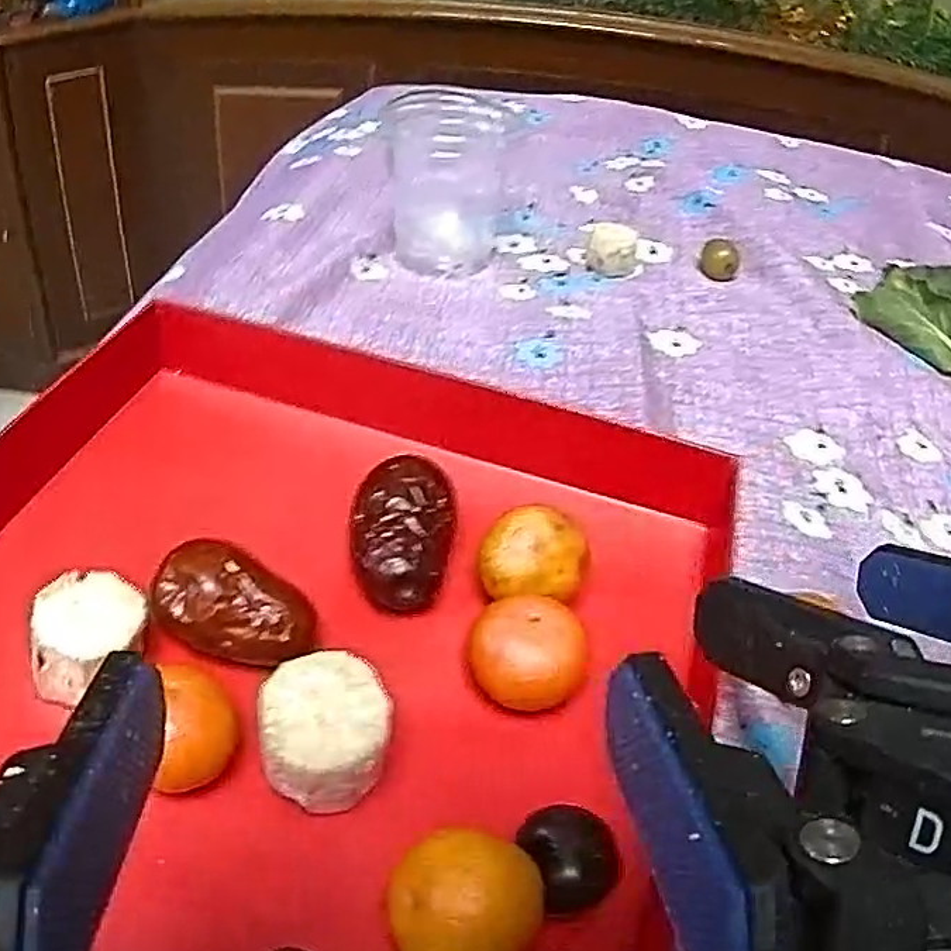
Query: Before the grasp: does the wrinkled brown date seen at x=402, y=510 fit within a 2 centimetres grip aperture?
Result: no
Query: how long the wrinkled brown date seen at x=402, y=510 in real life
Tell me briefly.
Result: Maybe 5.0 centimetres.
Query: How much distance separates the camera from the wrinkled brown date seen at x=402, y=510? Tell me briefly.
Result: The depth is 26.3 centimetres.
